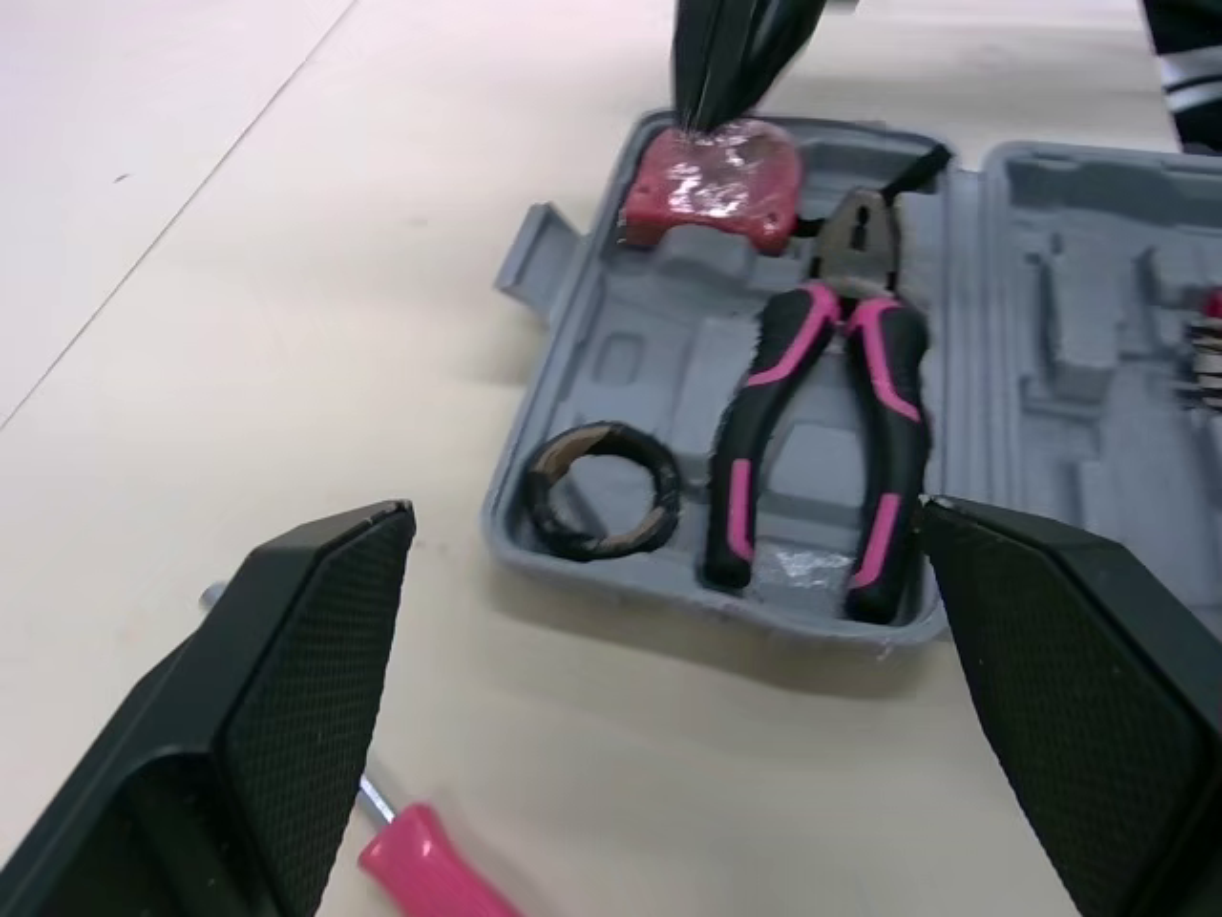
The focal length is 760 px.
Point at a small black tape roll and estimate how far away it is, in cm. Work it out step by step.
Position in the image: (604, 438)
Edge pixels: (524, 491), (678, 491)
Size in pixels = 678 - 524 = 154 px
Physical size ≈ 4.3 cm
Depth = focal length × physical size / size in pixels = 760 × 4.3 / 154 = 21.2 cm
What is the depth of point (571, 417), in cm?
23.3
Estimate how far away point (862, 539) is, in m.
0.200
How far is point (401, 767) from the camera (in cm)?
19.1
